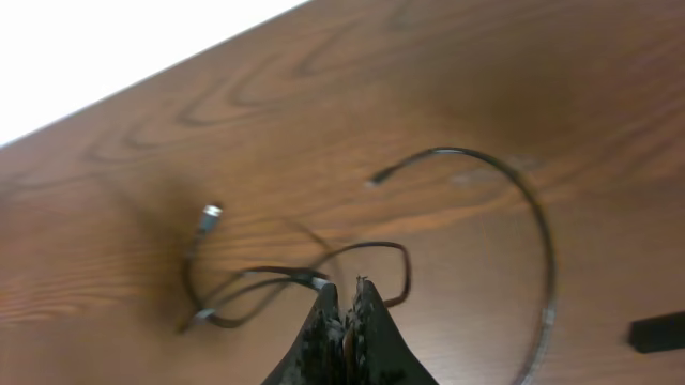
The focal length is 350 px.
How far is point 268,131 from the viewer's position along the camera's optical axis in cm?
46.0

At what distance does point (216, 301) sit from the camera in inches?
16.93

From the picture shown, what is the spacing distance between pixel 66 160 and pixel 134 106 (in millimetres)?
165

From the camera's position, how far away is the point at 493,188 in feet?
1.142

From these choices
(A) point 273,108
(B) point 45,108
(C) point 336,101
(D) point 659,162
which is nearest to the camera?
(D) point 659,162

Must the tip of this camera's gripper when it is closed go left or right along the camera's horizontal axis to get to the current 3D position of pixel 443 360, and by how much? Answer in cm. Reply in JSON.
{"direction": "right", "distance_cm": 9.9}

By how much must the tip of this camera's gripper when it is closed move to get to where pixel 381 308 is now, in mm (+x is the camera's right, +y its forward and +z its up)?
(10, -12, 7)

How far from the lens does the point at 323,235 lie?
15.75 inches

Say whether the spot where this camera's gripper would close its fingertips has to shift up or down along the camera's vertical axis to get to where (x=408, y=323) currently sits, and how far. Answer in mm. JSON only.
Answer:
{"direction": "down", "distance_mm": 98}

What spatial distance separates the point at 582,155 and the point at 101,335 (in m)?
0.632

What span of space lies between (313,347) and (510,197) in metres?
0.326

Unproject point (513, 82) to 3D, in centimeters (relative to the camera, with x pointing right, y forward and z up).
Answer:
(18.4, 36.5, 11.4)

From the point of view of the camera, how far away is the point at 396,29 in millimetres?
427

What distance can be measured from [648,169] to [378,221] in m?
0.250

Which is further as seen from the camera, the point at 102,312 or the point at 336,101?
the point at 102,312

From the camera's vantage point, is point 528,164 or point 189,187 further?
point 189,187

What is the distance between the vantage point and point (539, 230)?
32.5 centimetres

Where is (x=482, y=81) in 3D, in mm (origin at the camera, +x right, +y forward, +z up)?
(155, 377, 119)

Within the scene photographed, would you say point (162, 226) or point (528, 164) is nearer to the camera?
point (528, 164)

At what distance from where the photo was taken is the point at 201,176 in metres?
0.482

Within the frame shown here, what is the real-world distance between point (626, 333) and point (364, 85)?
353mm

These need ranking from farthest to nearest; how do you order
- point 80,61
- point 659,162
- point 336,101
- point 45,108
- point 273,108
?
point 45,108, point 80,61, point 273,108, point 336,101, point 659,162

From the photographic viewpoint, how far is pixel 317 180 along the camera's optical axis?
1.373 ft

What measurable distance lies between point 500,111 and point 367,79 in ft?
0.517

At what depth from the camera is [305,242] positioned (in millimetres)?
406

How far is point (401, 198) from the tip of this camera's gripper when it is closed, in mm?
293

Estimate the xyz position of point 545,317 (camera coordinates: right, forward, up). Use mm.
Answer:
(184, 308, -113)
